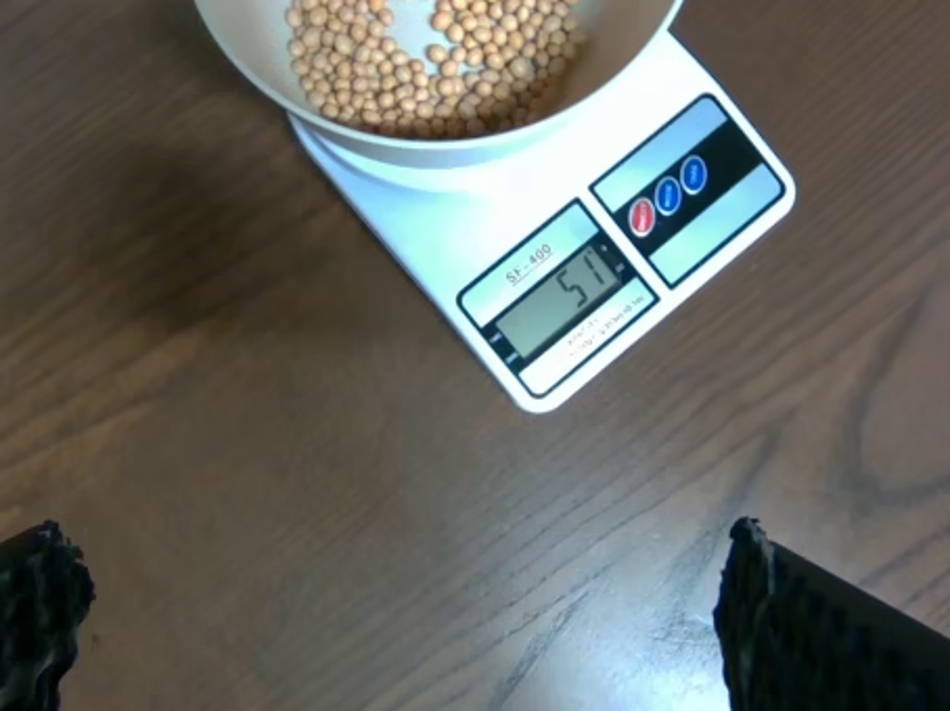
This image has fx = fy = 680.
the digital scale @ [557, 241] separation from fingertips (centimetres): 21.4
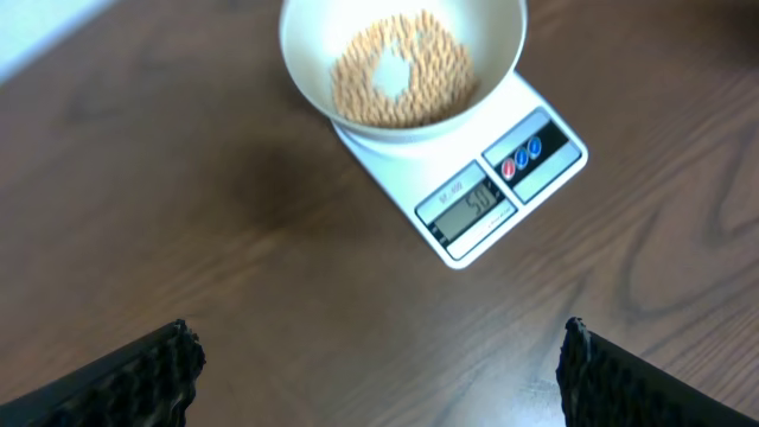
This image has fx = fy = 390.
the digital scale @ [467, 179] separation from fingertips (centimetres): 24.6
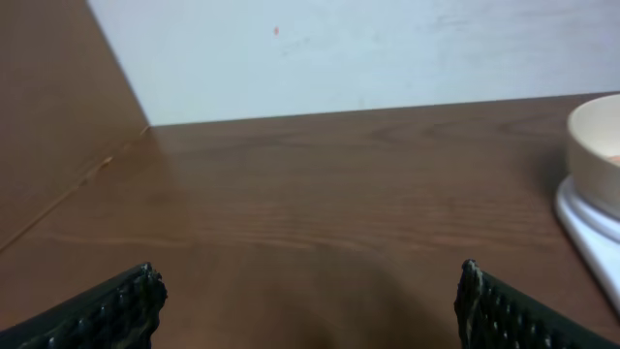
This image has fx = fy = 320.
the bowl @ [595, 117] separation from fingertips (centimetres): 39.3
